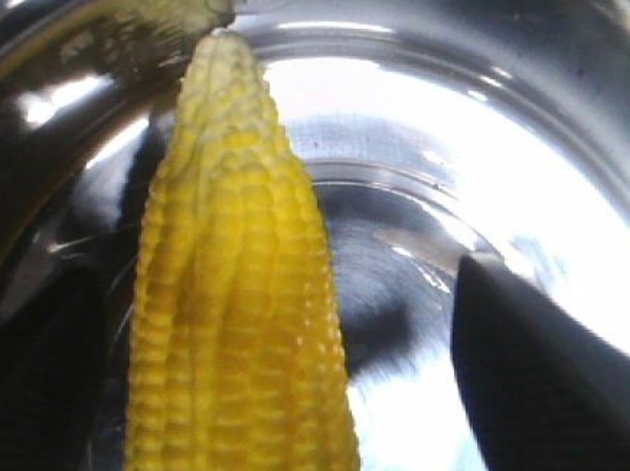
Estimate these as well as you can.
**offset fingertips→the corn cob at x=241, y=419, gripper frame, all three axes**
Left by 0.7 centimeters; down by 2.3 centimeters; back by 0.1 centimeters

